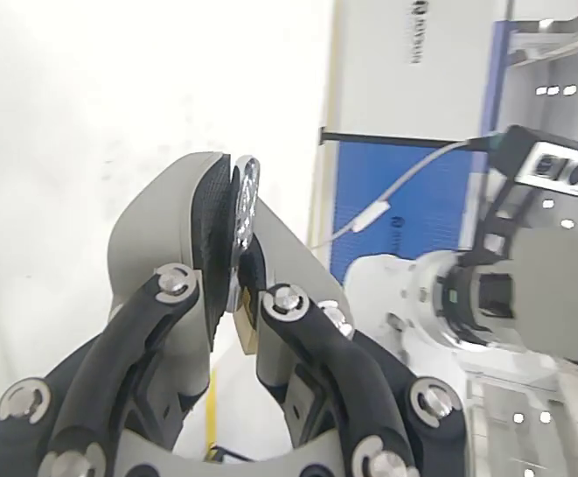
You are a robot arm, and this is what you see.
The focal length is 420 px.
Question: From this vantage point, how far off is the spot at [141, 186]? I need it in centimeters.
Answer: 24.0 cm

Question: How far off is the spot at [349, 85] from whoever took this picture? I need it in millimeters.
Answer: 2935 mm

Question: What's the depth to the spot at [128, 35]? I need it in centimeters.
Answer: 20.0 cm

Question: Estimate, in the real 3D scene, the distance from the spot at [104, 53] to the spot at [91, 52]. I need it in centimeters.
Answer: 0.9 cm

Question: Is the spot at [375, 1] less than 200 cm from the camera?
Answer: no

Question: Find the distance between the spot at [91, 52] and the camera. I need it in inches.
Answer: 7.1 in

